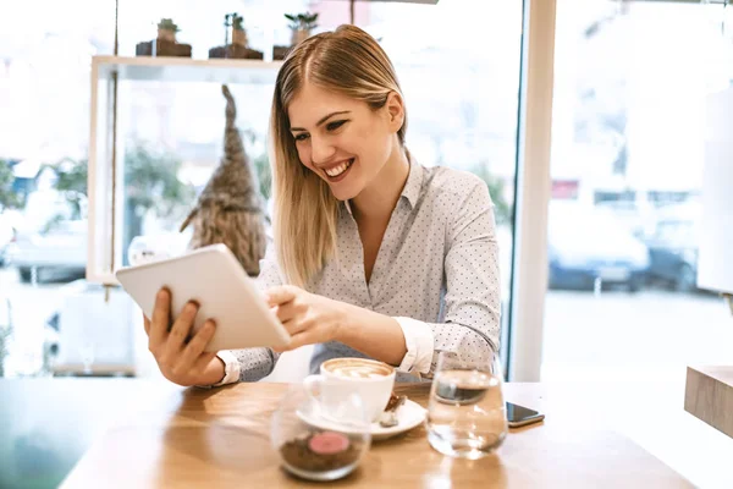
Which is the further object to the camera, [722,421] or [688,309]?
[688,309]

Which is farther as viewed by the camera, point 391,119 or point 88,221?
point 88,221

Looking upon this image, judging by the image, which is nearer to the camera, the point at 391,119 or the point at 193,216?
the point at 391,119

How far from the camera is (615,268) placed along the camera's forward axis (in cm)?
265

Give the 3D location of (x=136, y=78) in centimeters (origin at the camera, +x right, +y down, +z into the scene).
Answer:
(-81, -58, 224)

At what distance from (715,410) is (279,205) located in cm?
109

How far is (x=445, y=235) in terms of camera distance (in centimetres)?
151

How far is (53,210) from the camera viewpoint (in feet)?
7.98

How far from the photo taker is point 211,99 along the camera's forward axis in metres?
2.31

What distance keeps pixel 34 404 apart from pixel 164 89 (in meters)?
1.32

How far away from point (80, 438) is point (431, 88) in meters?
1.90

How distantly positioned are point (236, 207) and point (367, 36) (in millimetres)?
905

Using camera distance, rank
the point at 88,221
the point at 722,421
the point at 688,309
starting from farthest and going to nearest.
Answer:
the point at 688,309 → the point at 88,221 → the point at 722,421

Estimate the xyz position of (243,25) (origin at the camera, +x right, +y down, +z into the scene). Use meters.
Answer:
(-0.41, -0.74, 2.13)

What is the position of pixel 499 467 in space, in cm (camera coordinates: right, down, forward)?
(17, 29, 82)

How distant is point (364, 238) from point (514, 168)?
0.99 metres

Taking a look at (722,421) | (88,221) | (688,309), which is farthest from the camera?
(688,309)

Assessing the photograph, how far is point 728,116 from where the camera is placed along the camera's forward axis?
174 centimetres

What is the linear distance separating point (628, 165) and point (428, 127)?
804mm

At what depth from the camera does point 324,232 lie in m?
1.52

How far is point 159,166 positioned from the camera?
2396 mm

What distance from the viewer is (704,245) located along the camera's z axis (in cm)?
187

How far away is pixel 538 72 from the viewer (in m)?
2.24
